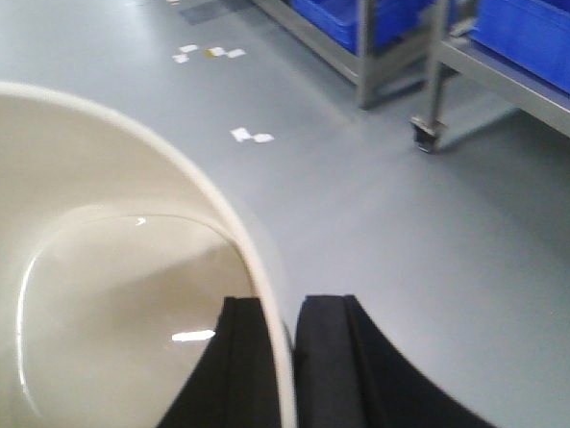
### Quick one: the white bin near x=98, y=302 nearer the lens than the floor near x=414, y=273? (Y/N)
Y.

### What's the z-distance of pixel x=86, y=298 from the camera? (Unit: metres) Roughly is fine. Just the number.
0.19

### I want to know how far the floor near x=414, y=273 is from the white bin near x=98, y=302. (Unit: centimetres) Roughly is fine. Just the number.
112

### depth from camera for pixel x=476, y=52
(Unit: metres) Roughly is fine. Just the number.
1.19

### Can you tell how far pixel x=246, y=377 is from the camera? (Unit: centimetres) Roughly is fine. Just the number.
9

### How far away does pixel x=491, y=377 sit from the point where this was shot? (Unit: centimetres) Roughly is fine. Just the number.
105

